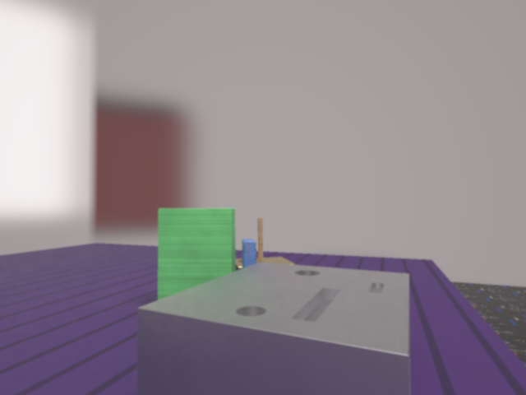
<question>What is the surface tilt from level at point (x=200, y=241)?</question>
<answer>90 degrees</answer>
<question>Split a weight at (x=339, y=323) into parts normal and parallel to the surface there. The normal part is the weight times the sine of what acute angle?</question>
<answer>90 degrees</answer>
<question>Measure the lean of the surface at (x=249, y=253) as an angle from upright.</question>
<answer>0 degrees</answer>
